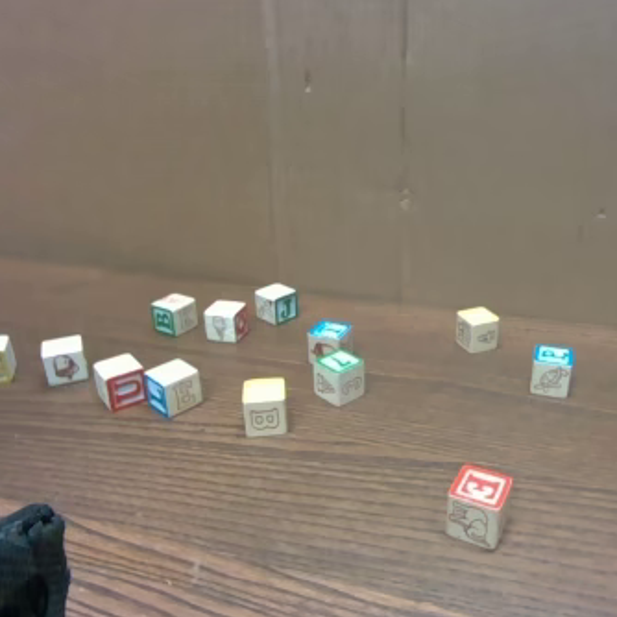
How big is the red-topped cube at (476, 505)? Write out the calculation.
Real size: about 4.1 cm
Opposite edges: (468, 542), (484, 470)
Size in the image = sqrt((484 - 468)^2 + (542 - 470)^2) = 74 px
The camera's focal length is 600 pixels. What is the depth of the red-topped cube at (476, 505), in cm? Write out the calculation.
Distance = focal length * real size / size in the image = 600 * 4.1 / 74 = 33.2 cm
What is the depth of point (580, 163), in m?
0.550
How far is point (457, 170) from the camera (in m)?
0.585
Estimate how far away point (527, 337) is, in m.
0.581
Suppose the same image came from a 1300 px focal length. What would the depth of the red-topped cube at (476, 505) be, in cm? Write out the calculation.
Distance = focal length * real size / size in the image = 1300 * 4.1 / 74 = 72.0 cm
